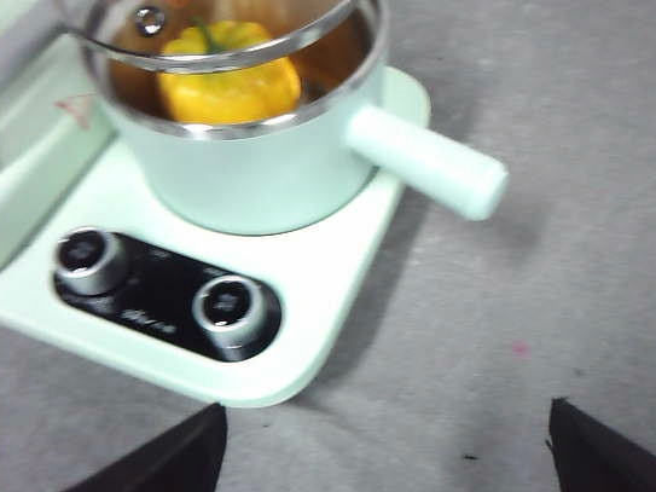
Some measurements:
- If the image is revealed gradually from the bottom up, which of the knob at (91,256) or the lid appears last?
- the lid
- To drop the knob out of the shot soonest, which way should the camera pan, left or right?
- right
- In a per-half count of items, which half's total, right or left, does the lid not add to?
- right
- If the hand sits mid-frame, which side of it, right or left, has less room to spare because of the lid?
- left
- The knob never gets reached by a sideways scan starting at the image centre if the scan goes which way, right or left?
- right
